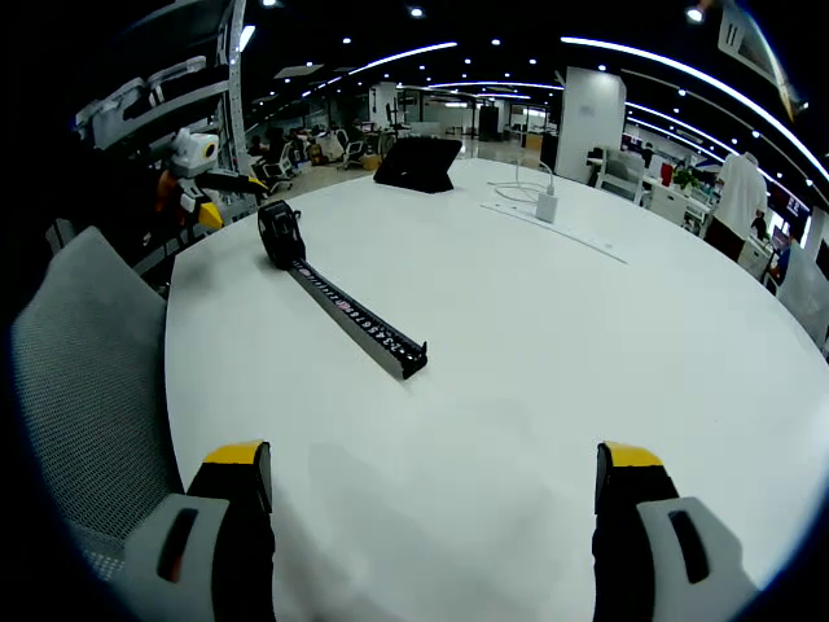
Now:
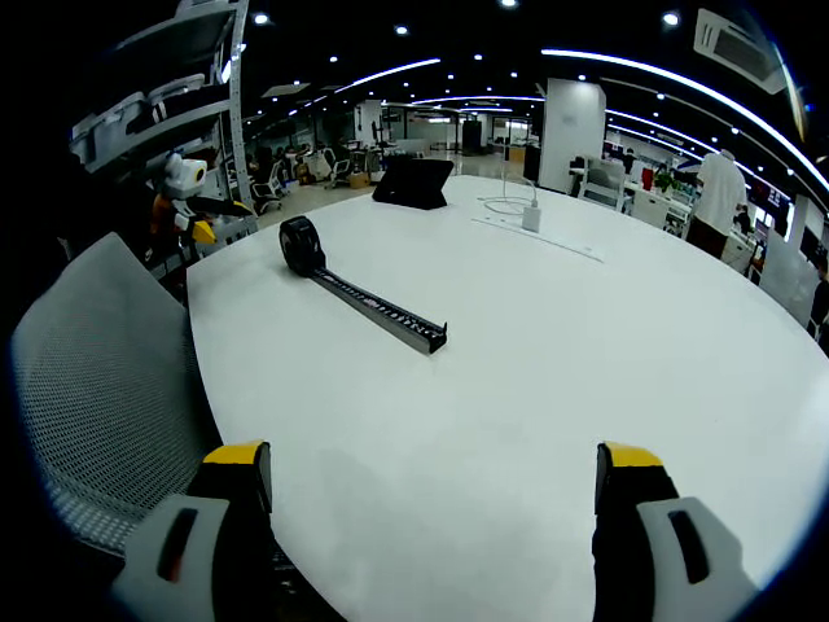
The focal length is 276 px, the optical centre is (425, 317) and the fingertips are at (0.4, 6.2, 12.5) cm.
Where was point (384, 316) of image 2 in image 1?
[354, 325]
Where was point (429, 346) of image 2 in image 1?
[402, 368]
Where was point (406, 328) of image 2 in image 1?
[377, 343]
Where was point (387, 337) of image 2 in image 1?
[357, 349]
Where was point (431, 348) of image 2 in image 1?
[406, 370]
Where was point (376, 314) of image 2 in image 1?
[347, 320]
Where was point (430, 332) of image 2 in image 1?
[406, 351]
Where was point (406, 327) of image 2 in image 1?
[377, 341]
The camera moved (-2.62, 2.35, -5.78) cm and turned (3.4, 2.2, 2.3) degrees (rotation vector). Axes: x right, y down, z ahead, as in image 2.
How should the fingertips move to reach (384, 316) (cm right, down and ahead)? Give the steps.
In image 1: (354, 325)
Lens distortion: small
Without the rotation = (354, 325) rotated by (-3.4, -2.2, -2.3) degrees = (343, 345)
Disparity in x = 343 - 384 = -41 px
Pixels from centre = 343 - 425 = -82 px
Depth = (focal length × move right - pixels from centre × move ahead) / disparity = (276 × (-2.62) - (-82) × (-5.78)) / (-41) = (-723.12 - 473.96) / (-41) = -1197.08 / (-41) = 29.2 cm
Right of the camera = (x - centre x) × depth / focal length = (384 - 425) × 29.2 / 276 = -4.3 cm
Down from the camera = (y - centre y) × depth / focal length = (316 - 317) × 29.2 / 276 = -0.1 cm
Offset = (right, down, depth) - fingertips = (-4.3, -0.1, 29.2) - (0.4, 6.2, 12.5) = (-4.7, -6.3, 16.7) cm
Between the fingers? no
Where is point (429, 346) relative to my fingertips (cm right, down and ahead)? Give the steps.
In image 1: (402, 368)
Lens distortion: small
Without the rotation = (402, 368) rotated by (-3.4, -2.2, -2.3) degrees = (393, 386)
Disparity in y = 386 - 346 = 40 px
Pixels from centre = 386 - 317 = 69 px
Depth = (focal length × move down - pixels from centre × move ahead) / disparity = (276 × 2.35 - 69 × (-5.78)) / 40 = (648.6 - (-398.82)) / 40 = 1047.42 / 40 = 26.2 cm
Right of the camera = (x - centre x) × depth / focal length = (429 - 425) × 26.2 / 276 = 0.4 cm
Down from the camera = (y - centre y) × depth / focal length = (346 - 317) × 26.2 / 276 = 2.8 cm
Offset = (right, down, depth) - fingertips = (0.4, 2.8, 26.2) - (0.4, 6.2, 12.5) = (0.0, -3.4, 13.7) cm
Between the fingers? no
